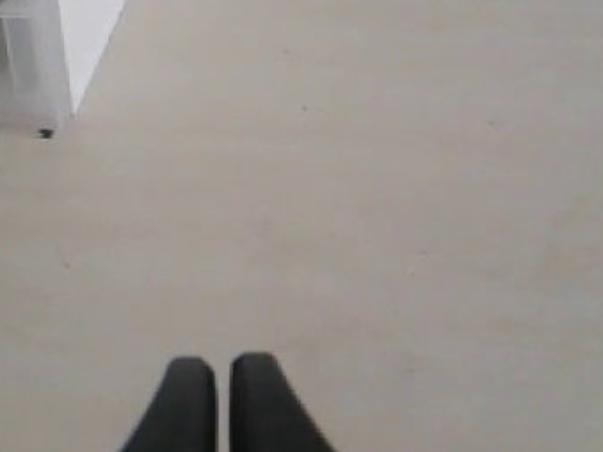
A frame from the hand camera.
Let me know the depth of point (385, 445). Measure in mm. 318 millimeters.
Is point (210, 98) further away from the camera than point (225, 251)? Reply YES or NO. YES.
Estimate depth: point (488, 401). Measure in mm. 336 millimeters.
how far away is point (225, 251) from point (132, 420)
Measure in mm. 99 millimeters.
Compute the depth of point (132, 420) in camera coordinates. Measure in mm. 320 millimeters.
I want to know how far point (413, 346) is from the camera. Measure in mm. 355 millimeters.
